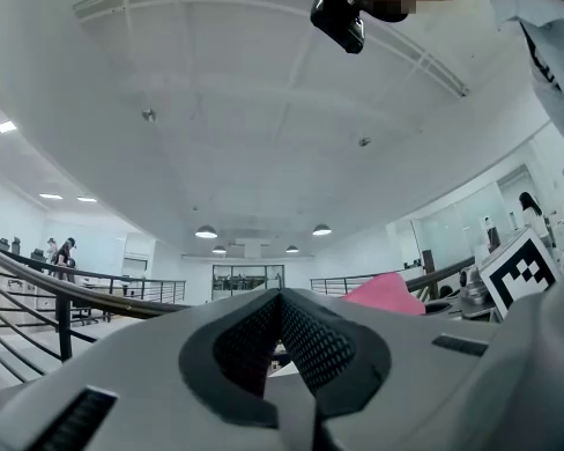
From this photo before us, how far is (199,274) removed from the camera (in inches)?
275.78

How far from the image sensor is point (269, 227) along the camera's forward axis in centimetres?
740.5

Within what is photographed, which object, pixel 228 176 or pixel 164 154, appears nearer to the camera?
pixel 164 154

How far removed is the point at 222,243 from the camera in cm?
691.0

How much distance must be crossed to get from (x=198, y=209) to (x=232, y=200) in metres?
1.448

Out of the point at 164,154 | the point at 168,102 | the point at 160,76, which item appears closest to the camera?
the point at 160,76

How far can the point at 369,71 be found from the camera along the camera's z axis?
176.7 centimetres

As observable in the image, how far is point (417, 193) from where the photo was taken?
305.1 centimetres

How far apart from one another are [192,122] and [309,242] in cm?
633.7

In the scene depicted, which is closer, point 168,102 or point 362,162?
point 168,102

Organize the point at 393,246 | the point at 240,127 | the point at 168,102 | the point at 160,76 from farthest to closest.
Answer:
the point at 393,246
the point at 240,127
the point at 168,102
the point at 160,76

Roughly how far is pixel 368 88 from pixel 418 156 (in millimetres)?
1904

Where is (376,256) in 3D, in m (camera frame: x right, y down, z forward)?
(2.749, 0.952, 4.796)

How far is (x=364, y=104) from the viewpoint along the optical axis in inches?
92.27

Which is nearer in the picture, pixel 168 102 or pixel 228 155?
pixel 168 102

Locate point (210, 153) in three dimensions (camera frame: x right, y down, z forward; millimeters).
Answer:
(-1525, -1510, 3350)

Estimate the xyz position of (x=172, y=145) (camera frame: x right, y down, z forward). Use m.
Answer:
(-2.241, -1.579, 2.969)

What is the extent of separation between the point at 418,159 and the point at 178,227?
6956 millimetres

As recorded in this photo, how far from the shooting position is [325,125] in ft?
9.224

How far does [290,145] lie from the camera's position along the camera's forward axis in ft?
10.802

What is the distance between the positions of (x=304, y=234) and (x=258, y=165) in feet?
14.547

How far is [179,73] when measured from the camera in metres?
1.666

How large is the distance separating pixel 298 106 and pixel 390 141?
7.231ft
